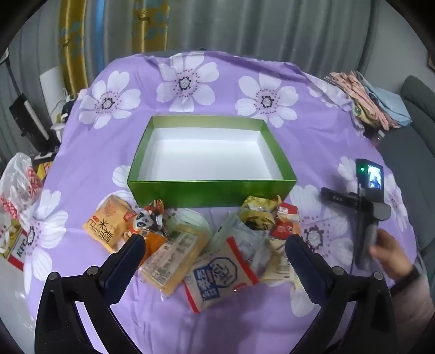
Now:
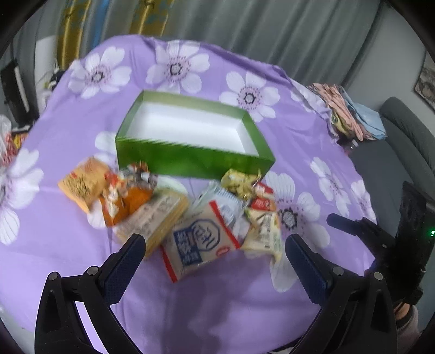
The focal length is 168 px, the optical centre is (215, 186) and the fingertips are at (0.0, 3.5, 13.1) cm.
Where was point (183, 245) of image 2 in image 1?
[202, 281]
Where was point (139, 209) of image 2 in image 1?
[160, 248]
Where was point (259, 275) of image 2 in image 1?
[279, 302]
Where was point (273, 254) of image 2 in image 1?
[293, 282]
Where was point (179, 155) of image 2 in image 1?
[195, 189]
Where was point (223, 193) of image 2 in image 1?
[241, 227]
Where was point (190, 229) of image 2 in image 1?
[209, 267]
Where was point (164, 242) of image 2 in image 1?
[185, 278]
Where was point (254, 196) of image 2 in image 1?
[276, 222]
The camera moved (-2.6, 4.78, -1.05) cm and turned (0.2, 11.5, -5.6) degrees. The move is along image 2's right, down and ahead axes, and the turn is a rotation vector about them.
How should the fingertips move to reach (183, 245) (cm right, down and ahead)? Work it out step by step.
Match in image 1: (202, 281)
Lens distortion: too large to triangulate
Depth: about 19.1 cm
Right of the camera: about -3.9 cm
Down from the camera: about 7.1 cm
From the fingertips = (right, down, depth) - fingertips = (-3.9, 7.1, 19.1) - (0.0, 3.5, 13.1) = (-3.9, 3.6, 6.0) cm
If I closed now, would that point be between the fingertips? no
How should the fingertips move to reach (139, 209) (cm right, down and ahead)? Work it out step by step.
Match in image 1: (160, 248)
Lens distortion: too large to triangulate
Depth: about 20.7 cm
Right of the camera: about -10.2 cm
Down from the camera: about 3.2 cm
From the fingertips = (right, down, depth) - fingertips = (-10.2, 3.2, 20.7) - (0.0, 3.5, 13.1) = (-10.2, -0.3, 7.6) cm
If I closed now, would that point be between the fingertips? no
